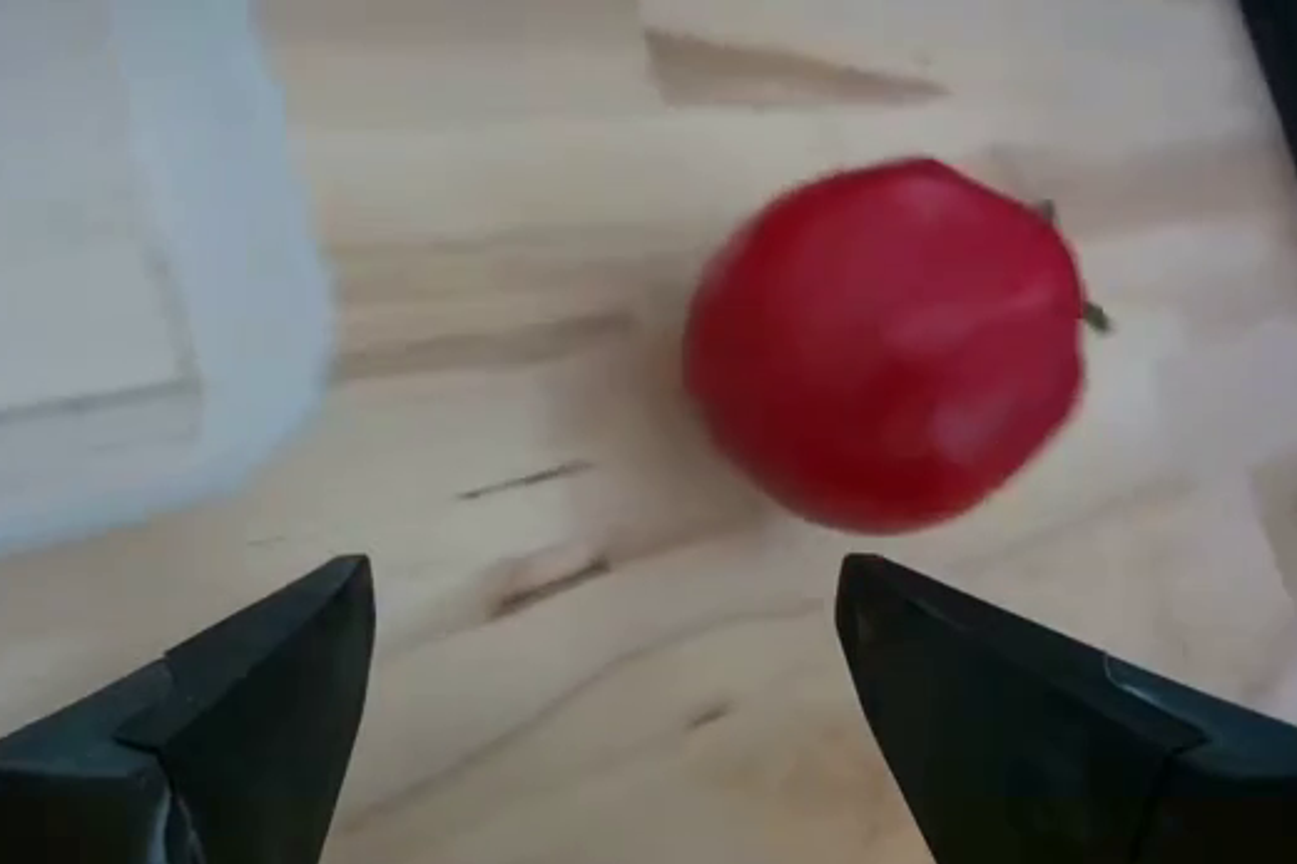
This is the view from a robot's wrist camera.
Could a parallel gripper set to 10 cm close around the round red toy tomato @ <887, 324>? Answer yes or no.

yes

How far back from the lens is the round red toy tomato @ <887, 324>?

12.8 cm

